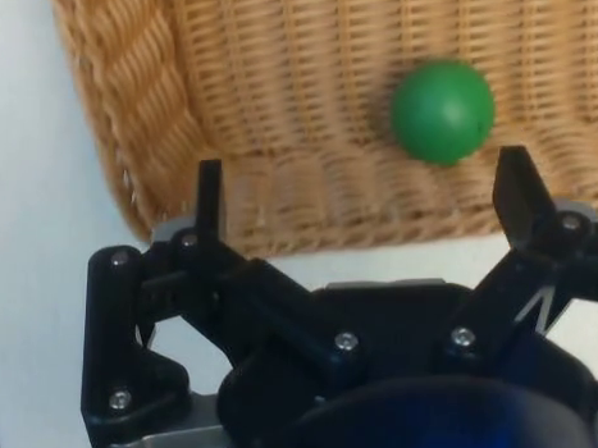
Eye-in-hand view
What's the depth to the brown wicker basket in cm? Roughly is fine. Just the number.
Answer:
32
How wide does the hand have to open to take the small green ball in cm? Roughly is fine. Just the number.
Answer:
5
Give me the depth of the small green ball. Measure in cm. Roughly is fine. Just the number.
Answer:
33
